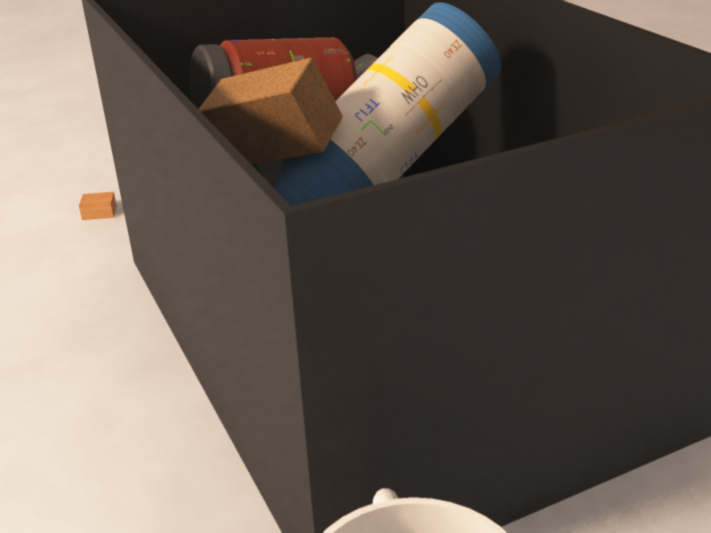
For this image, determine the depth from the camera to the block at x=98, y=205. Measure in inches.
approx. 31.5 inches
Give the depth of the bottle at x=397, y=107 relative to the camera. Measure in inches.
approx. 20.8 inches
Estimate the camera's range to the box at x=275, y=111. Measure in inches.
approx. 19.6 inches
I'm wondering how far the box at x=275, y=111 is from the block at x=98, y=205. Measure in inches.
approx. 14.0 inches
